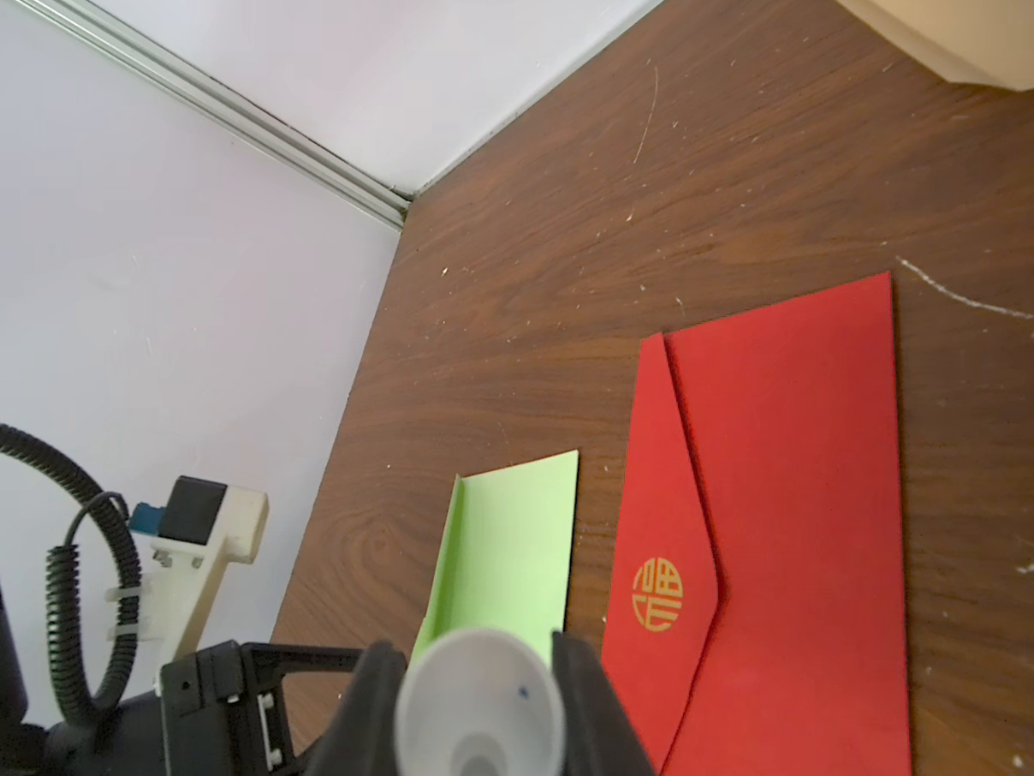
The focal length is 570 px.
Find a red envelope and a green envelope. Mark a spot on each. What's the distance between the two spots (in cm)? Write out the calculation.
Red envelope: pixel (753, 643), depth ≈ 20.5 cm
Green envelope: pixel (508, 533), depth ≈ 34.7 cm
Gap across the image ≈ 7.5 cm
Depth gap = 34.7 - 20.5 = 14.2 cm
Total distance = √(gap across the image² + depth gap²) = √(7.5² + 14.2²) = 16.1 cm
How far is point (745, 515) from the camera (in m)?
0.229
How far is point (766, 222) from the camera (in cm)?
27.7
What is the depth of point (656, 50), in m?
0.444
